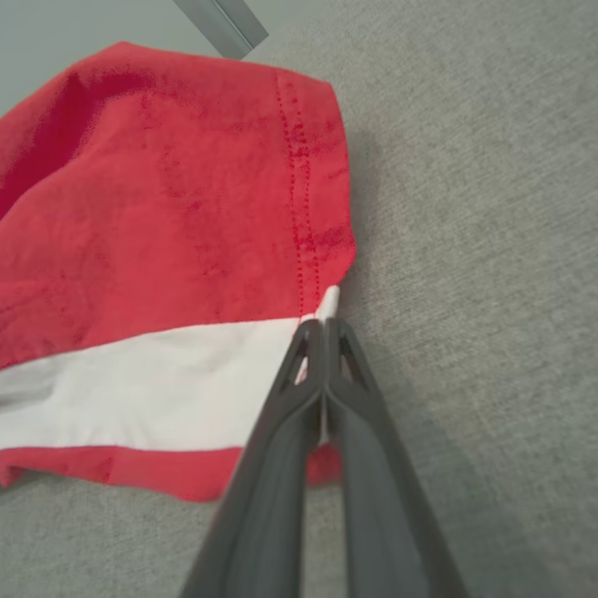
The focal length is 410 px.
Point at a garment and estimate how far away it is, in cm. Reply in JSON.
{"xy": [156, 242], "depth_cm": 14.0}
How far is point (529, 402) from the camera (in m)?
0.085
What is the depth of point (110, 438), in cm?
14.3
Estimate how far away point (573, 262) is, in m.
0.091
